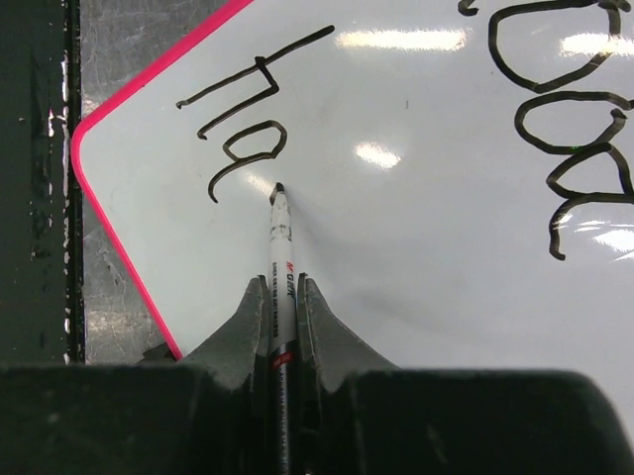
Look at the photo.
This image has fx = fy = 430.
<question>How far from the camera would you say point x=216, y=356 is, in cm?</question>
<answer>8 cm.</answer>
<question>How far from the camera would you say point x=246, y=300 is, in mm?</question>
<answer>111 mm.</answer>
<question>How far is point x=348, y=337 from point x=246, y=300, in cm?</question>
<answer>3 cm.</answer>
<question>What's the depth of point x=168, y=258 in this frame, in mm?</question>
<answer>224 mm.</answer>
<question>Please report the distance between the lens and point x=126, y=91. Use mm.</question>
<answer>200 mm.</answer>
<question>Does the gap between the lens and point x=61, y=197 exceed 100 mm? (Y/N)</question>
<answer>Y.</answer>
